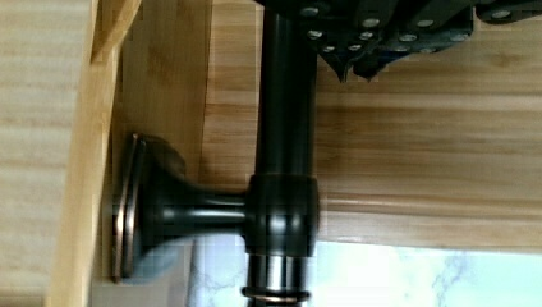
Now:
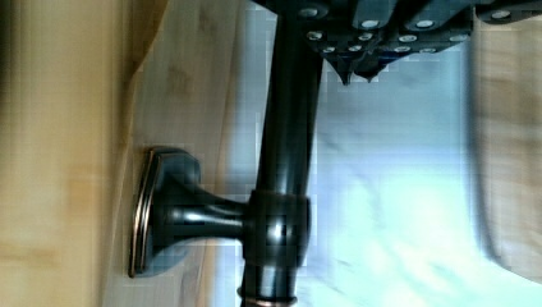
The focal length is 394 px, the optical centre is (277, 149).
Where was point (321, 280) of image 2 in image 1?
out of view
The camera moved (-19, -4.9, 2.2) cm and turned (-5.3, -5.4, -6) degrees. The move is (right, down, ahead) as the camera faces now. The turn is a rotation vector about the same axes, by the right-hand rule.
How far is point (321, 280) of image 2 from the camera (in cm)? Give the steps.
In image 1: out of view, so can't triangulate
Depth ≈ 21.8 cm
